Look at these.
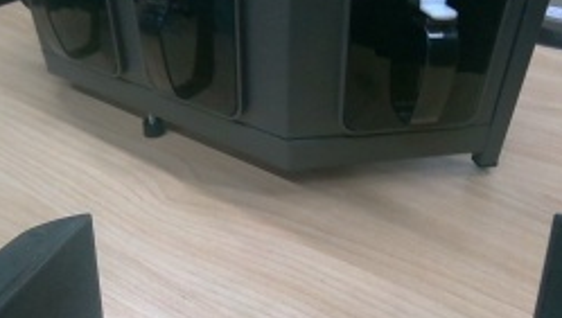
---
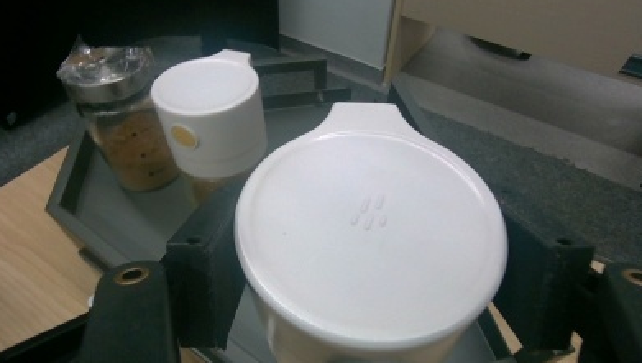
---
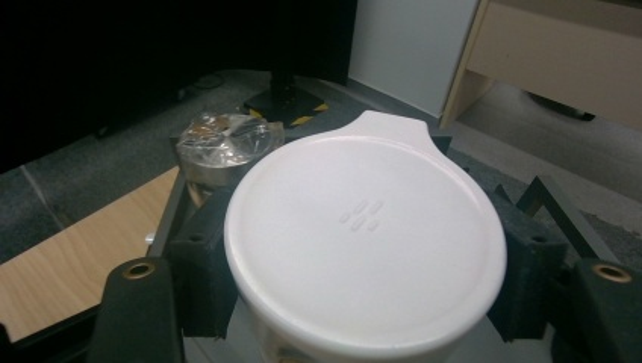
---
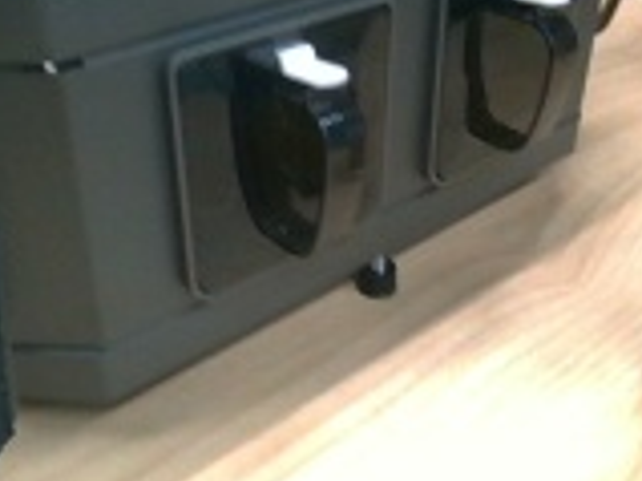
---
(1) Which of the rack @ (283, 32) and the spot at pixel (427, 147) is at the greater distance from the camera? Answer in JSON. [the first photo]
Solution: {"result": "spot at pixel (427, 147)"}
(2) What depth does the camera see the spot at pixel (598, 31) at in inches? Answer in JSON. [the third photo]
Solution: {"result_in": 44.2}
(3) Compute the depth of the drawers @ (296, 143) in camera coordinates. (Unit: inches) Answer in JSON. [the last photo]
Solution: {"result_in": 10.2}
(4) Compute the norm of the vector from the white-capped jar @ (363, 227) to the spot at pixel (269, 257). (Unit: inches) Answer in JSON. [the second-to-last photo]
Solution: {"result_in": 0.9}
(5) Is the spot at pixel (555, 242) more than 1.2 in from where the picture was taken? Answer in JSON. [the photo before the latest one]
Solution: {"result": true}
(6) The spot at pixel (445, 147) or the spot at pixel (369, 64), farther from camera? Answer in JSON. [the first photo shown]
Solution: {"result": "spot at pixel (445, 147)"}
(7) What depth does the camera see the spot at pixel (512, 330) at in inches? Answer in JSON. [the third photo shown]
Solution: {"result_in": 2.9}
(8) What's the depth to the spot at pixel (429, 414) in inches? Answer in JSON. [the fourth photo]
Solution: {"result_in": 11.7}
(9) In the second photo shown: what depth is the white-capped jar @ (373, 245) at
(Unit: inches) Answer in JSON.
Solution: {"result_in": 3.0}
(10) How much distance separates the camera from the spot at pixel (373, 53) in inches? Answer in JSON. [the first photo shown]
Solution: {"result_in": 8.7}
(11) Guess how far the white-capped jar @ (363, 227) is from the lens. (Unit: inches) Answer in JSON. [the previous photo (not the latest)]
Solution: {"result_in": 2.9}
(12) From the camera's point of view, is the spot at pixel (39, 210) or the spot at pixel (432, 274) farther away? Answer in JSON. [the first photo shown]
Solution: {"result": "spot at pixel (39, 210)"}
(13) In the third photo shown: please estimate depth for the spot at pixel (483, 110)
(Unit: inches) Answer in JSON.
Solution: {"result_in": 73.6}
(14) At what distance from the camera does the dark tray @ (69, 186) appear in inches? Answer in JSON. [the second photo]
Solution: {"result_in": 11.6}
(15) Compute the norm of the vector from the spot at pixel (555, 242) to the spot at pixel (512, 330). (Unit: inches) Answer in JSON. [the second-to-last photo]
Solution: {"result_in": 0.9}
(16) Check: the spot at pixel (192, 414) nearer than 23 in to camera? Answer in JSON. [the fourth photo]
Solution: {"result": true}
